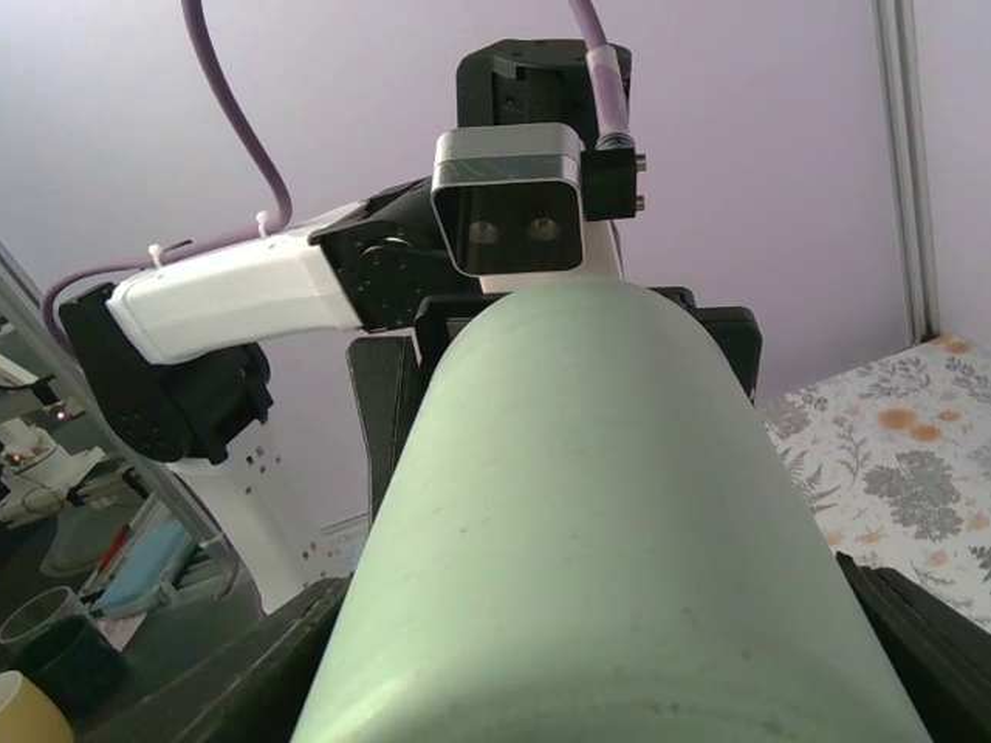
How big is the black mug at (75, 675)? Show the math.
Real size ≈ 10.5 cm
Edges: (40, 635), (100, 702)
Size in pixels = √((100 − 40)² + (702 − 635)²) = 90 px
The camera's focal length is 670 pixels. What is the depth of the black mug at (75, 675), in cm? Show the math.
Distance = focal length × real size / size in pixels = 670 × 10.5 / 90 = 78.2 cm
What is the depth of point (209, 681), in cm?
6.4
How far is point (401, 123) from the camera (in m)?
0.711
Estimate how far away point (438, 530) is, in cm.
7.8
